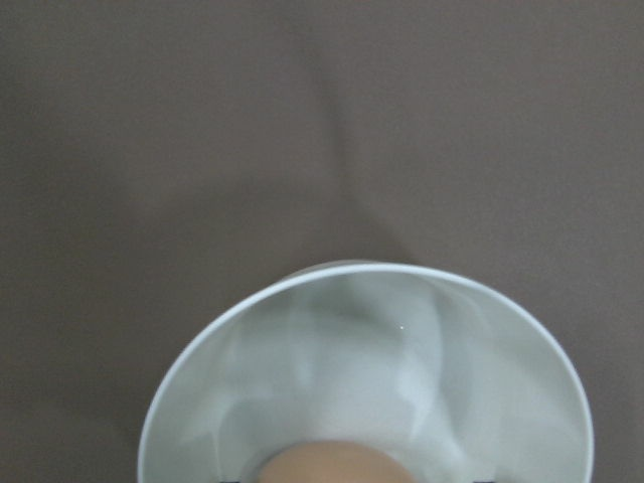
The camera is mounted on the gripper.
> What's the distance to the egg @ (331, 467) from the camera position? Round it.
15 centimetres.
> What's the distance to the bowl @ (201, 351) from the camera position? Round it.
14 centimetres.
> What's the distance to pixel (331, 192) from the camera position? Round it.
15 centimetres.
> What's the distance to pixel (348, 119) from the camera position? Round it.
15 centimetres.
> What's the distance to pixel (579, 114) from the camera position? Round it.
15 centimetres.
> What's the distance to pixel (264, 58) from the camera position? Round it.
14 centimetres.
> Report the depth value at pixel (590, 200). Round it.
16 centimetres.
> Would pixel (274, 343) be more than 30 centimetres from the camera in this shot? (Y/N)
N.
